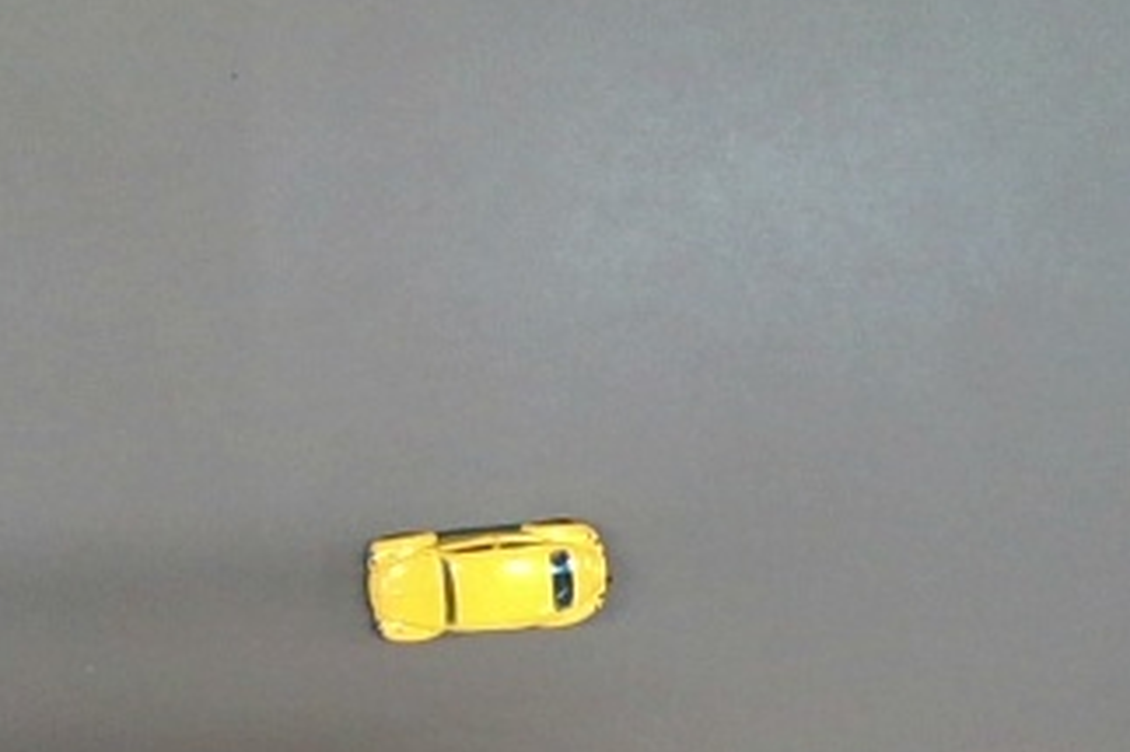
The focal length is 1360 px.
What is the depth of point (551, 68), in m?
0.58
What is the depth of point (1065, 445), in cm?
59.6
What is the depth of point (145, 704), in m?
0.64
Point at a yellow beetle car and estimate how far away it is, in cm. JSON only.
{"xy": [526, 575], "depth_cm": 58.2}
